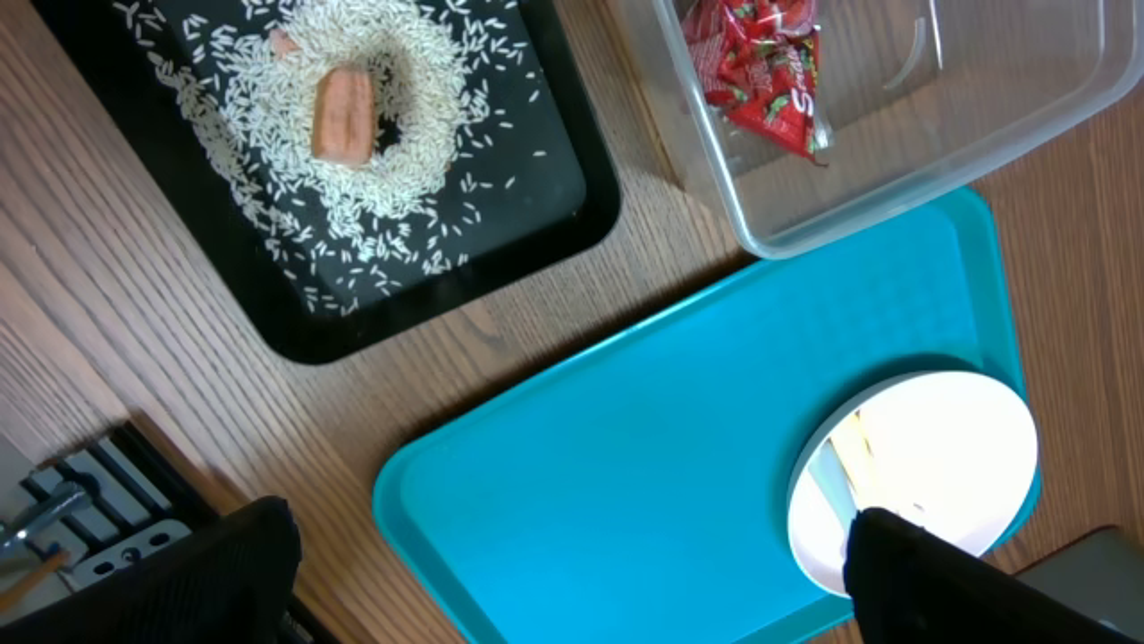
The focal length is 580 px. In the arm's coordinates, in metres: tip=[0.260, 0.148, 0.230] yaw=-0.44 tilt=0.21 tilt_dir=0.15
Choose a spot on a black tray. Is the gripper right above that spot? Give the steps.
Black tray: pixel (529, 235)
Going straight down, the gripper lands at: (498, 241)
Offset right in the picture ≈ 0.017 m
Offset up in the picture ≈ 0.004 m
Picture right, in the arm's axes = (cos(yaw), sin(yaw)) = (cos(-0.44), sin(-0.44)) = (0.905, -0.426)
Picture up, in the arm's axes = (-sin(yaw), cos(yaw)) = (0.426, 0.905)
Move = offset right * picture right + offset up * picture up = 0.017 * (0.905, -0.426) + 0.004 * (0.426, 0.905) = (0.017, -0.004) m
Target = tip + move = (0.260, 0.148) + (0.017, -0.004) = (0.277, 0.144) m
Distance to move = sqrt(0.017^2 + (-0.004)^2) = 0.017 m
Lined up (within 0.02 m)? 0.017 < 0.02, so yes
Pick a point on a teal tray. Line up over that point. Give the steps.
Teal tray: pixel (581, 510)
Going straight down, the gripper lands at: (498, 241)
Offset right in the picture ≈ 0.050 m
Offset up in the picture ≈ -0.181 m
Picture right, in the arm's axes = (cos(yaw), sin(yaw)) = (cos(-0.44), sin(-0.44)) = (0.905, -0.426)
Picture up, in the arm's axes = (-sin(yaw), cos(yaw)) = (0.426, 0.905)
Move = offset right * picture right + offset up * picture up = 0.050 * (0.905, -0.426) + (-0.181) * (0.426, 0.905) = (-0.032, -0.185) m
Target = tip + move = (0.260, 0.148) + (-0.032, -0.185) = (0.228, -0.037) m
Distance to move = sqrt((-0.032)^2 + (-0.185)^2) = 0.188 m
Lined up before the move (within 0.02 m)? 0.188 >= 0.02, so no
